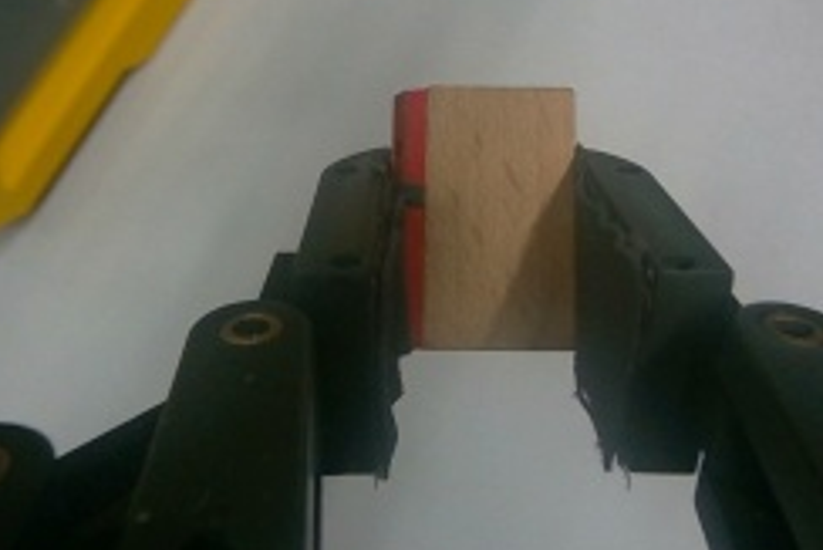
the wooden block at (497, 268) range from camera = 0.09 meters
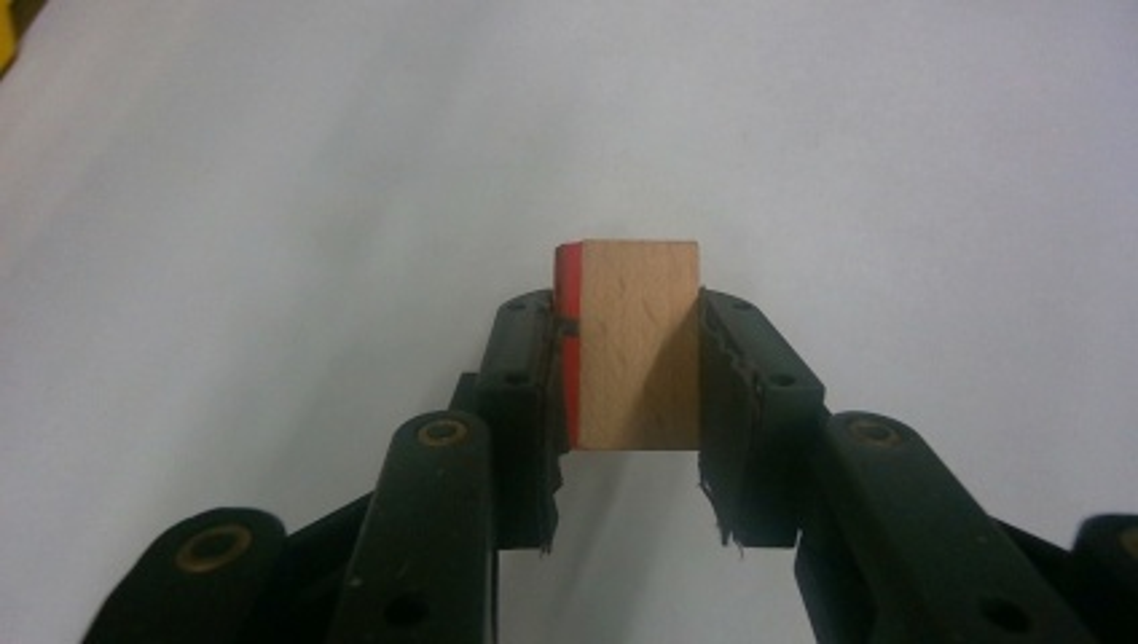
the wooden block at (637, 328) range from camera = 0.09 meters
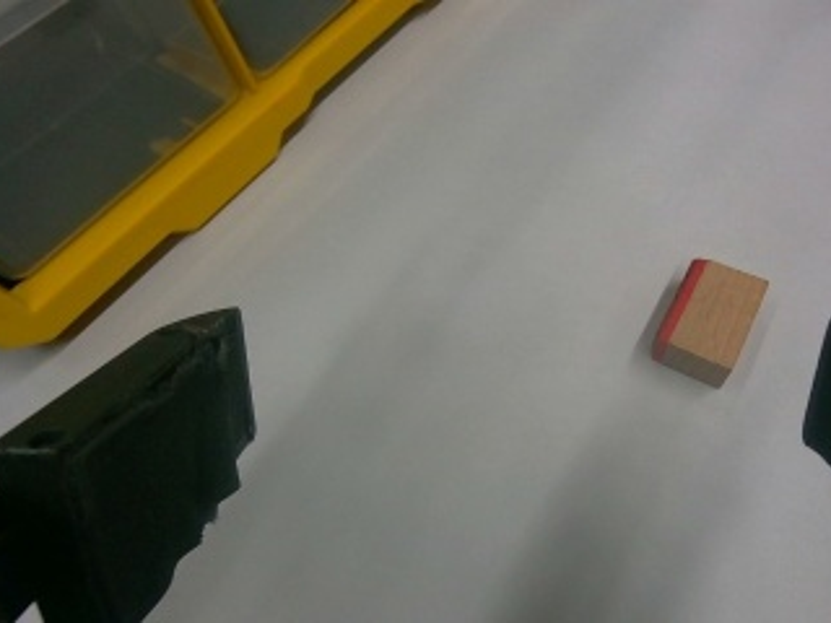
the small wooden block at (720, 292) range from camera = 0.18 meters
